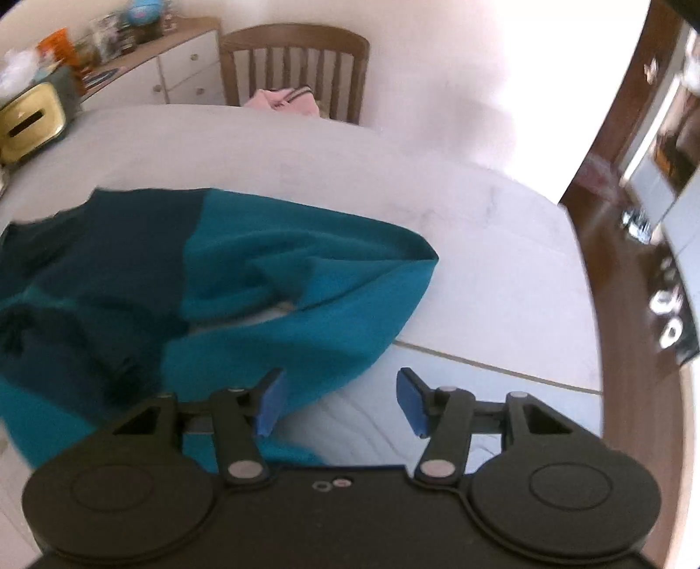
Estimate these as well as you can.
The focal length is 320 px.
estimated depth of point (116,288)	24.8 centimetres
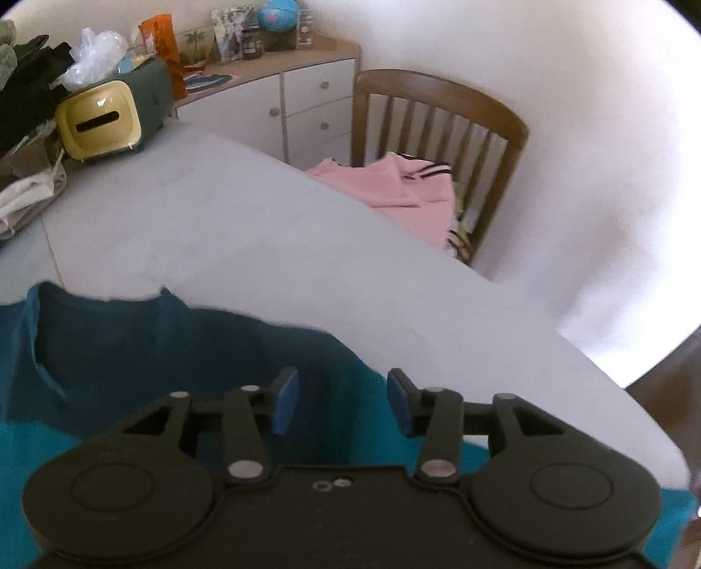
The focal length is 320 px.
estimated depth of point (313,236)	29.3 centimetres
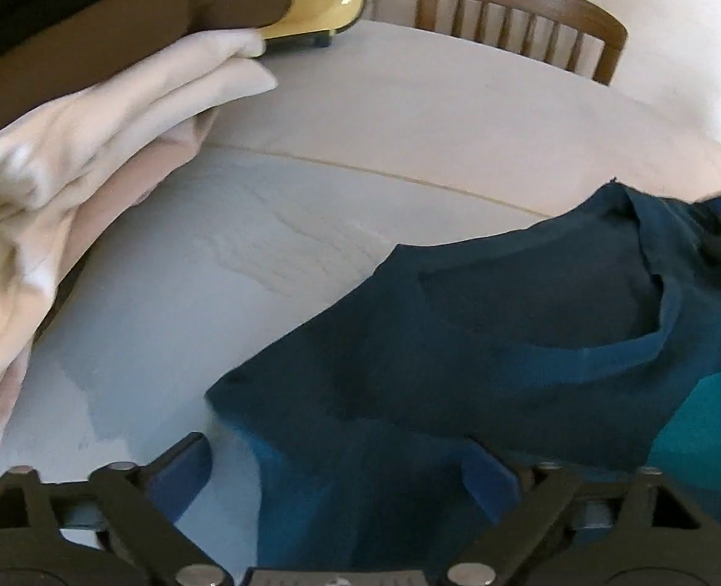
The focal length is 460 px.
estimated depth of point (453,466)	13.8 centimetres
